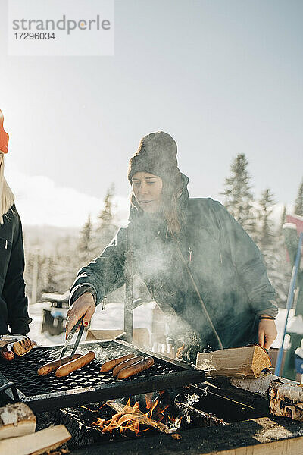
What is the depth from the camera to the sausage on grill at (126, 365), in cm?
188.5
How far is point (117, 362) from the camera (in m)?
1.93
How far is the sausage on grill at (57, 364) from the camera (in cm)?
186.3
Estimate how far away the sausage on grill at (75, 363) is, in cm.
186.4
